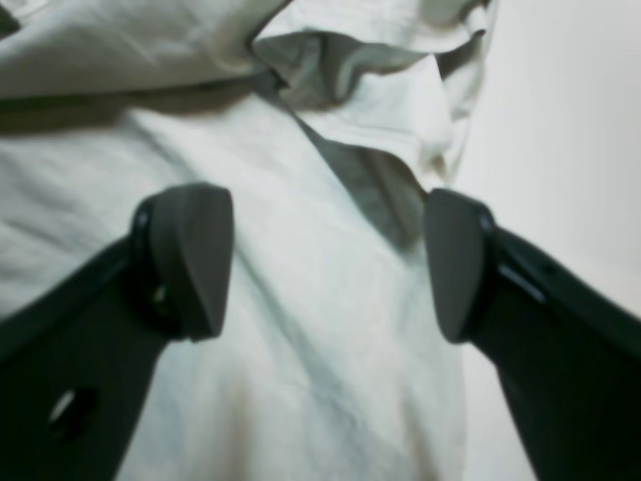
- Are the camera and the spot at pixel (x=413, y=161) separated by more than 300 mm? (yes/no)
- no
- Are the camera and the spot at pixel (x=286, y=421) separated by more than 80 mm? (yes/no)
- yes
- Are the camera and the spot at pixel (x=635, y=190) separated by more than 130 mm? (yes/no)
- yes
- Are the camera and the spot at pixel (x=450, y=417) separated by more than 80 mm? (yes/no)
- yes
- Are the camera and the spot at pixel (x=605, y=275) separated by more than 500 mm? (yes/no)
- no
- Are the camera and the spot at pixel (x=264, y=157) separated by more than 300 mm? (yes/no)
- no
